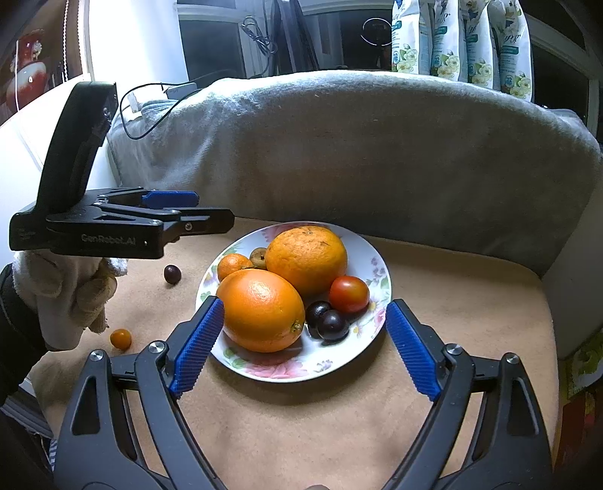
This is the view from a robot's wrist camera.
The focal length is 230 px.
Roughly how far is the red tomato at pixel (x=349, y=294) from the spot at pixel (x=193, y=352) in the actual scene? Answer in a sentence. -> Going straight from the red tomato at pixel (x=349, y=294) to the spot at pixel (x=193, y=352) covers 12.7 cm.
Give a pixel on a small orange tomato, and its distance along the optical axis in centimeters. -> (x=121, y=338), 18.0 cm
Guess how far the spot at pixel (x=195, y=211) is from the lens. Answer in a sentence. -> Looking through the camera, the spot at pixel (x=195, y=211) is about 14.2 cm away.
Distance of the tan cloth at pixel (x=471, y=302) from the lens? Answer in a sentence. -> The tan cloth at pixel (x=471, y=302) lies at roughly 17.7 cm from the camera.
